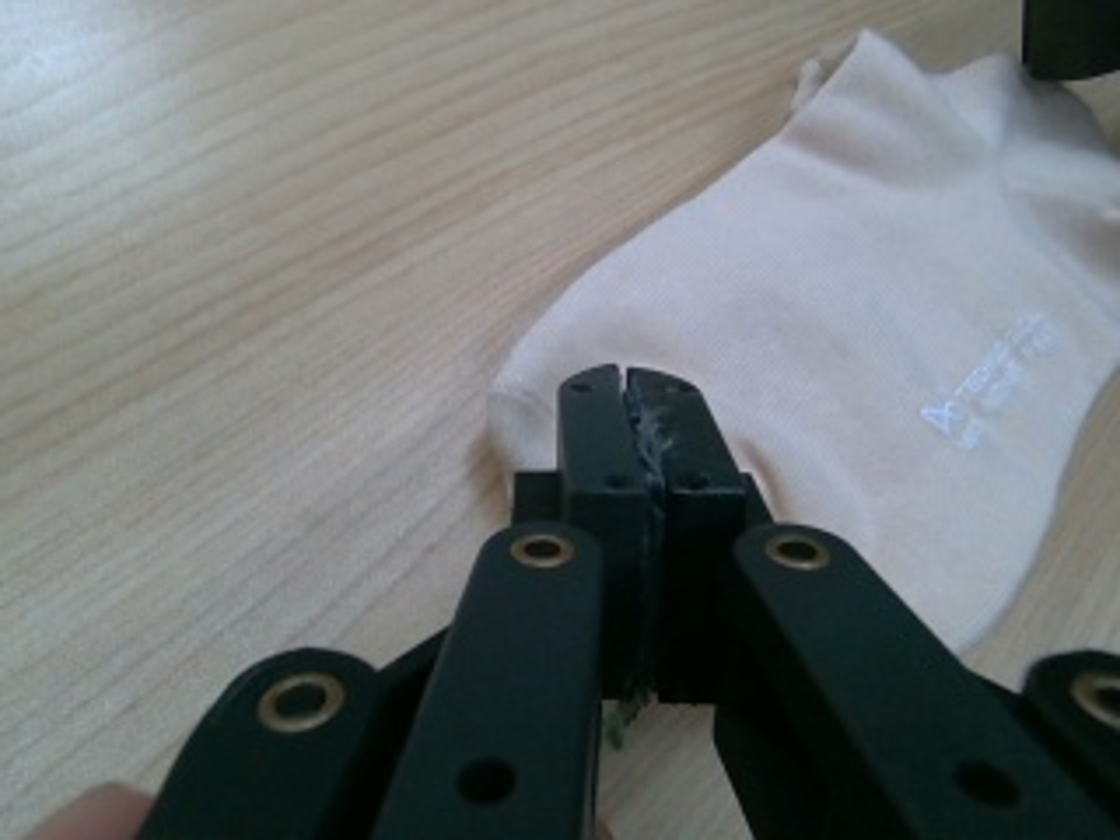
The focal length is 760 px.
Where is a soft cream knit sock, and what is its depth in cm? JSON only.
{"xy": [894, 292], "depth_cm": 14.6}
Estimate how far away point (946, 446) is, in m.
0.124
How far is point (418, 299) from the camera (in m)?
0.132
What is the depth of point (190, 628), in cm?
9.8
